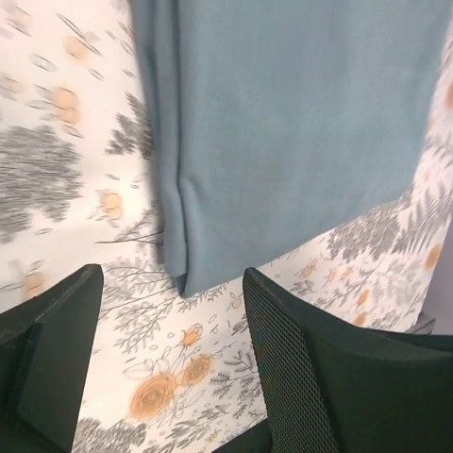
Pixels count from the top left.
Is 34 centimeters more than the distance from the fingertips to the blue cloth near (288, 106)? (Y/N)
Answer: Y
